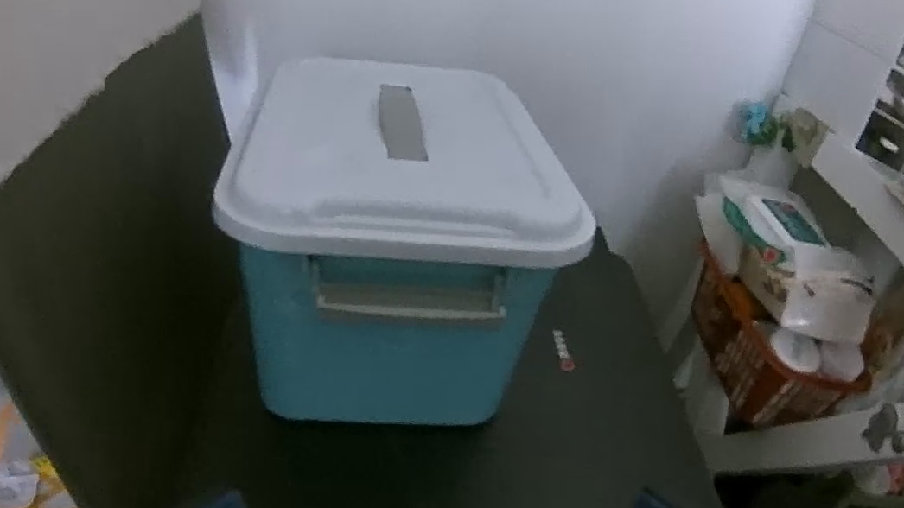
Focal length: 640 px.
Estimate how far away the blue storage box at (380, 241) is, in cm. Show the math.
Real span ~ 16.9 cm
Endpoints: (233, 235), (587, 251)
Span in pixels = sqrt((587 - 233)**2 + (251 - 235)**2) = 354 px
Depth = focal length * real span / span in pixels = 640 * 16.9 / 354 = 30.6 cm
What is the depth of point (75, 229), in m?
0.276
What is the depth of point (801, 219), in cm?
51.8
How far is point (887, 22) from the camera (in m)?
0.414
